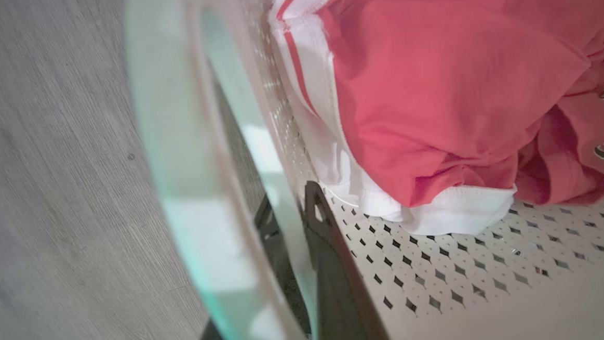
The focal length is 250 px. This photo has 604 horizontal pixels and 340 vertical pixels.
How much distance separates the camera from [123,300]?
1.446ft

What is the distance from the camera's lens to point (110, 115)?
35.3 centimetres

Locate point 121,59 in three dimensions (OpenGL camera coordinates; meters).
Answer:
(-0.240, 0.147, -0.332)

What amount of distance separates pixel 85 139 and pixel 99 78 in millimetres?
90

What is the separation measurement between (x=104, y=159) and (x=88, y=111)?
7.0 cm

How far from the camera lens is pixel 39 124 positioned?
1.125 feet

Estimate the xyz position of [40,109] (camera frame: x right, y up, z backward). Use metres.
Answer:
(-0.364, 0.084, -0.338)

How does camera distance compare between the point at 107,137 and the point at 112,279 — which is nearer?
the point at 107,137

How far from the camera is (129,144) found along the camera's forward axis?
1.206 feet

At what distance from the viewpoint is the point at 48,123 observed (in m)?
0.345

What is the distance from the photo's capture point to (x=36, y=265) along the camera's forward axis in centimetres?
40.2

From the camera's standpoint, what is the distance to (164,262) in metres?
0.426

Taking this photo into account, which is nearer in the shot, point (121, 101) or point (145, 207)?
point (121, 101)

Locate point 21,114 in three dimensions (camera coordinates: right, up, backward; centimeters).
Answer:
(-39.2, 7.8, -33.5)

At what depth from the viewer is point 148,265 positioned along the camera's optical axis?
425 millimetres

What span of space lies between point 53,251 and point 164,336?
24.9 cm

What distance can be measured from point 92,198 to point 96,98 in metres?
0.154

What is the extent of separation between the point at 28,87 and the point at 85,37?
0.109 meters

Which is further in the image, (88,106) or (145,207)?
(145,207)

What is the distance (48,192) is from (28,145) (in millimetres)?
74

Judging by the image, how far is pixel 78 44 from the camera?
12.70 inches
